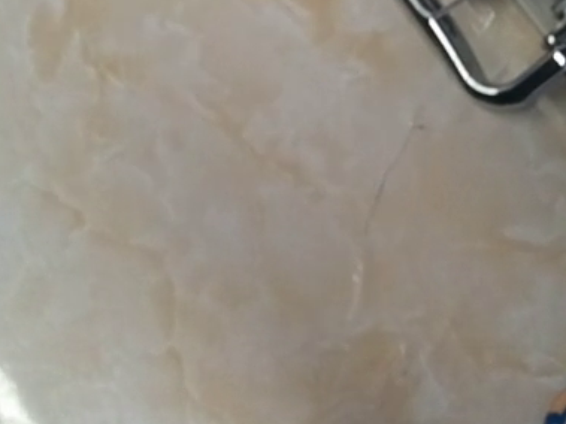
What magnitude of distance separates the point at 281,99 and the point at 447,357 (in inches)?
4.03

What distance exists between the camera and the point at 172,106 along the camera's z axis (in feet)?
0.84

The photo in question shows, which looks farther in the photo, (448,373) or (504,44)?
(504,44)

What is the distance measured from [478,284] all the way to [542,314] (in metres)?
0.02

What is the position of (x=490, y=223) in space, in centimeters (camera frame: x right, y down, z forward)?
(7.0, 0.4, 25.2)

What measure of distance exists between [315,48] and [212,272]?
0.279ft

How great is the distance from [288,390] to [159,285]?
5.3 centimetres

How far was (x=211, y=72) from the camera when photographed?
0.26 meters

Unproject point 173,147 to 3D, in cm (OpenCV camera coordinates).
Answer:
(-3.7, -2.2, 25.3)

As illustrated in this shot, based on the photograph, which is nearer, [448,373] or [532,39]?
[448,373]

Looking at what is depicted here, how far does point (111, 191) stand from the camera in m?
0.25

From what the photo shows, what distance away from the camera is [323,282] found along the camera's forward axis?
0.25 meters

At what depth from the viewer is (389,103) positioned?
0.26 metres

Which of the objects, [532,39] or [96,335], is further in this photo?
[532,39]

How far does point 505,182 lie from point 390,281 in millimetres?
53

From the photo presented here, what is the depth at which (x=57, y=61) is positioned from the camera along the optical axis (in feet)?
0.84

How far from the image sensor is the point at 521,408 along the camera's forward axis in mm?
241

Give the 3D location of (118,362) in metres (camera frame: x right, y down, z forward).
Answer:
(-0.053, 0.048, 0.240)

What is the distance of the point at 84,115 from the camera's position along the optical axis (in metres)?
0.25

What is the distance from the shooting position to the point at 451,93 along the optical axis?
26.0 centimetres

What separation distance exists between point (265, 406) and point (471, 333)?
0.233ft
